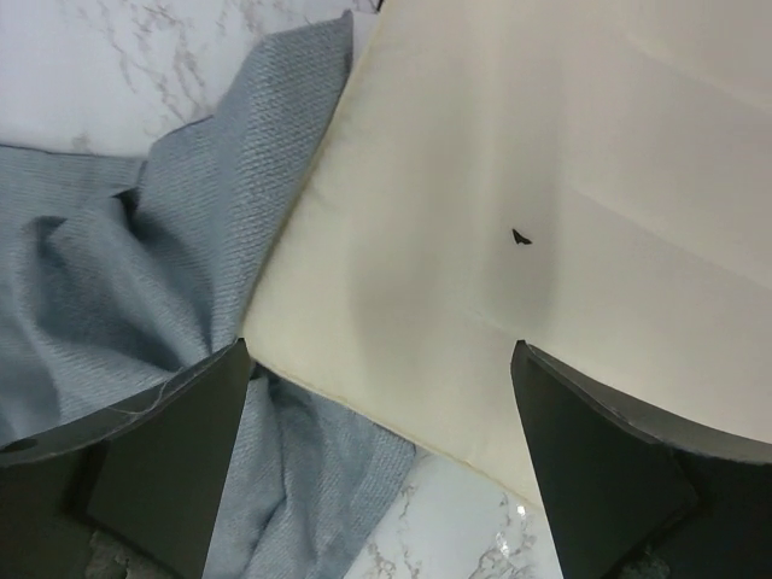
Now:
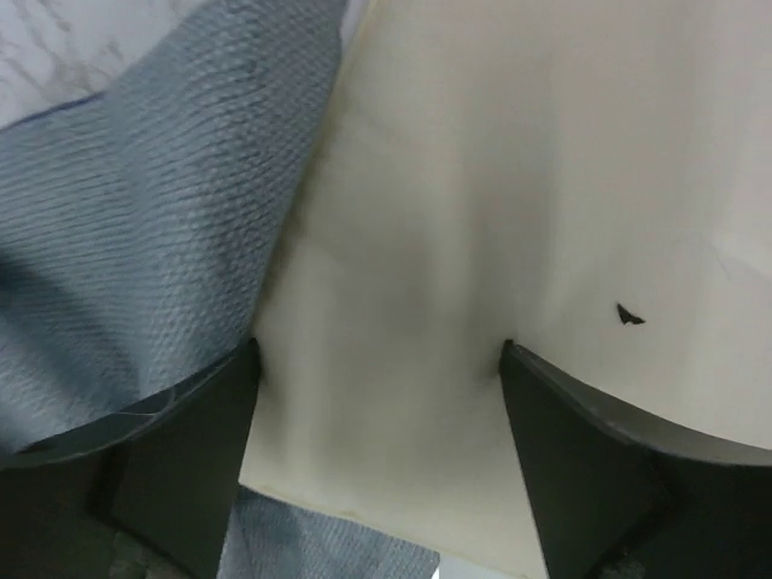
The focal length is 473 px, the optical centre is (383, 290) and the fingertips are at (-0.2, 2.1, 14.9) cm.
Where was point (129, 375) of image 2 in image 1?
[209, 292]
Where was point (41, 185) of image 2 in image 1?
[175, 170]
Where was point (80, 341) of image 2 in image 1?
[185, 272]
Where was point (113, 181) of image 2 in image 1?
[212, 164]
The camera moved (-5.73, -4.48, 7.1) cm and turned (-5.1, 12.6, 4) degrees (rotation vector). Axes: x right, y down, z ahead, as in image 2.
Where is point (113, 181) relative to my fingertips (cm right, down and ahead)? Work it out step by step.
In image 1: (212, 164)
Lens distortion: small
Without the rotation = (212, 164) rotated by (5.1, -12.6, -4) degrees = (63, 118)
Parallax in y = 118 − 181 = -63 px
Pixels from centre = 118 − 290 = -172 px
Depth = (focal length × move down − pixels from centre × move ahead) ÷ parallax = (473 × (-4.48) − (-172) × 7.1) ÷ (-63) = (-2119.04 − (-1221.2)) ÷ (-63) = -897.84 ÷ (-63) = 14.3 cm
Right of the camera = (x − centre x) × depth ÷ focal length = (113 − 383) × 14.3 ÷ 473 = -8.2 cm
Down from the camera = (y − centre y) × depth ÷ focal length = (181 − 290) × 14.3 ÷ 473 = -3.3 cm
From the fingertips = (right, down, depth) − fingertips = (-8.2, -3.3, 14.3) − (-0.2, 2.1, 14.9) = (-8.0, -5.4, -0.6) cm
Between the fingers? no
